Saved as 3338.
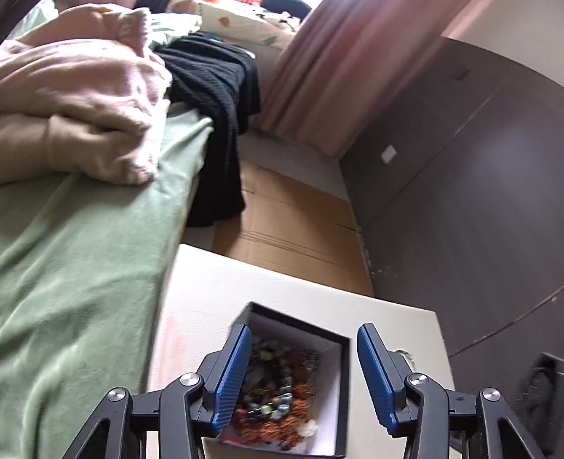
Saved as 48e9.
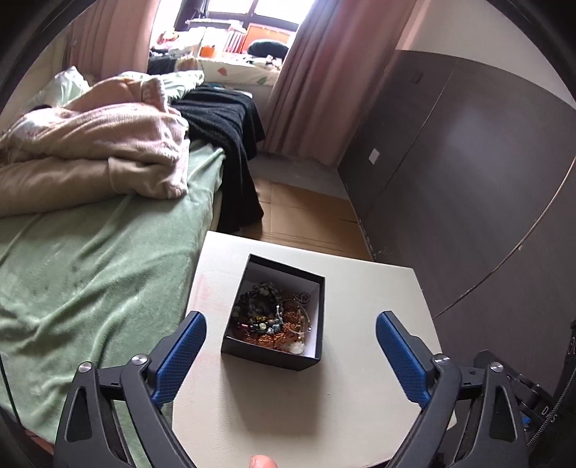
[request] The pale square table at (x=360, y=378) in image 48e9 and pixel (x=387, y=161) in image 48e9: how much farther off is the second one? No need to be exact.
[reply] 85 centimetres
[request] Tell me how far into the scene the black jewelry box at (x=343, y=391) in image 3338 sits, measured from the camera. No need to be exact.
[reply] 19 centimetres
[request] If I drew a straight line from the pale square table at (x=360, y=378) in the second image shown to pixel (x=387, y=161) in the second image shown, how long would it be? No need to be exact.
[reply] 118 centimetres
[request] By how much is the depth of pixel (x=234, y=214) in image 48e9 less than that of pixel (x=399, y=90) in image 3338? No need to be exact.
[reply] 41 centimetres
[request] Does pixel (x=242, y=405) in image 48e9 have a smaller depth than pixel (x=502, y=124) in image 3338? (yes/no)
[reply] yes
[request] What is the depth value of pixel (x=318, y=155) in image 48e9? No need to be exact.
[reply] 158 centimetres
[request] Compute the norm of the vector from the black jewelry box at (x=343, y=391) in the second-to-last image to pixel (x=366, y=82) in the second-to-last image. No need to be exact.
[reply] 150 centimetres
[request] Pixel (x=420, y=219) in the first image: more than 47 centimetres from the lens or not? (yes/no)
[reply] yes
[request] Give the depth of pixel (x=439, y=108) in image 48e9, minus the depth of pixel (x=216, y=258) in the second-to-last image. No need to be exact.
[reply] 42 centimetres
